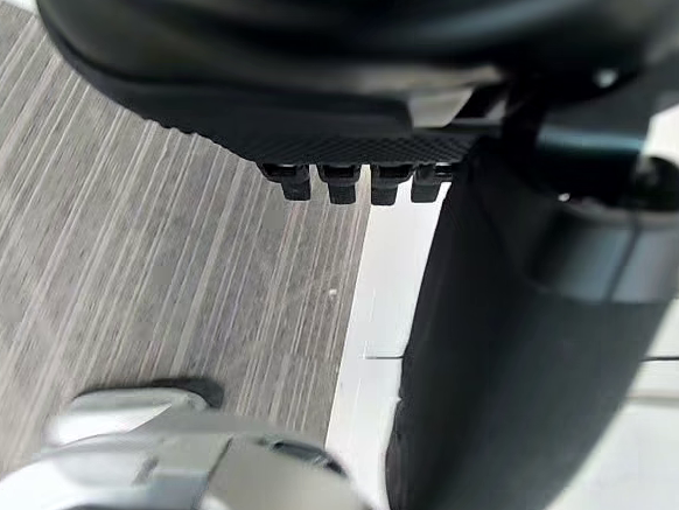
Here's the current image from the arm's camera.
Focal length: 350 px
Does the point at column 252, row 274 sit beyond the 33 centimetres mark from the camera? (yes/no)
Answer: yes
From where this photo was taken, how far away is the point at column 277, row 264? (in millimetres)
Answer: The point at column 277, row 264 sits about 647 millimetres away.
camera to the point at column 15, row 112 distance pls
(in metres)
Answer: The point at column 15, row 112 sits about 0.54 metres away.
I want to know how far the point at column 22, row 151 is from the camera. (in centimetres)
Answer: 53 centimetres from the camera.
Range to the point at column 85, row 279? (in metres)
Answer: It's 0.52 metres away.
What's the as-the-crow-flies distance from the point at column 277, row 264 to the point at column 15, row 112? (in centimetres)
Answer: Roughly 45 centimetres in a straight line.
